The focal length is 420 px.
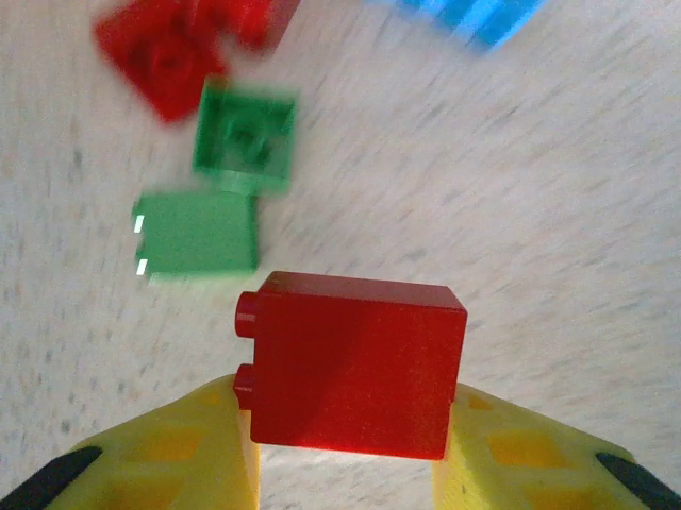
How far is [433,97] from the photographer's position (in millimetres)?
165

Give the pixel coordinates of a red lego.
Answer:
[356,367]

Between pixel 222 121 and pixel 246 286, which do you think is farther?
pixel 246 286

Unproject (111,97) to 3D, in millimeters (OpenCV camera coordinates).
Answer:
(-87, -60, 156)

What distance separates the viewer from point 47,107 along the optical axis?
0.154 metres

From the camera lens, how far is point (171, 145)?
15.8 centimetres

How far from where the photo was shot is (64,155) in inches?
6.13

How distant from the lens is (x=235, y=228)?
147 mm

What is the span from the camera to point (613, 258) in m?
0.175

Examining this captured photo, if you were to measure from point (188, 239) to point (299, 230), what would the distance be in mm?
42

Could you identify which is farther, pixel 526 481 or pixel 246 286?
pixel 246 286

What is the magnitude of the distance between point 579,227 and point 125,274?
0.186 meters

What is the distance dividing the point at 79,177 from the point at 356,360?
141 millimetres

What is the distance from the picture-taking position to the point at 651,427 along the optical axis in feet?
0.594

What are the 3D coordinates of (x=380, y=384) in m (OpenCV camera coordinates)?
(0.007, 0.023, 0.072)

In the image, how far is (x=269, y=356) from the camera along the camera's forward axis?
74 millimetres

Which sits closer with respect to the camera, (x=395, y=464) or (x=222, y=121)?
(x=222, y=121)

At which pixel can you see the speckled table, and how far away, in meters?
[553, 234], 0.172 meters

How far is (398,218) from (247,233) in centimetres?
6.0
